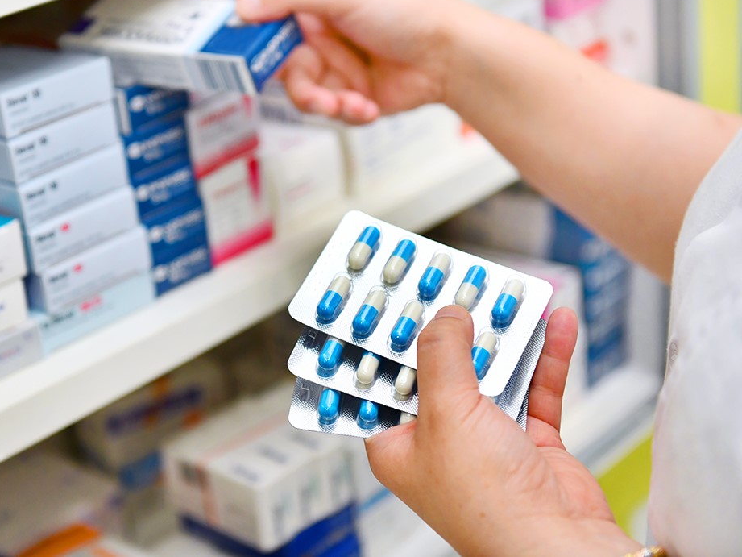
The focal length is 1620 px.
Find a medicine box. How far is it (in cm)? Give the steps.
Pixel: (182, 42)
Edges: (64, 34), (286, 53)
Span in the image = sqrt((286 - 64)**2 + (53 - 34)**2) = 223 px
Real span ~ 10.6 cm
Depth = focal length * real span / span in the image = 1620 * 10.6 / 223 = 77.0 cm
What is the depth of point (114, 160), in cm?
77.9
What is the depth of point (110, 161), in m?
0.777
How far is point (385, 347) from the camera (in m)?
0.656
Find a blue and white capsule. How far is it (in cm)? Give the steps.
Pixel: (507, 304)
Edges: (496, 327), (520, 279)
Span in the image = sqrt((520 - 496)**2 + (327 - 279)**2) = 54 px
Real span ~ 2.2 cm
Depth = focal length * real span / span in the image = 1620 * 2.2 / 54 = 66.0 cm
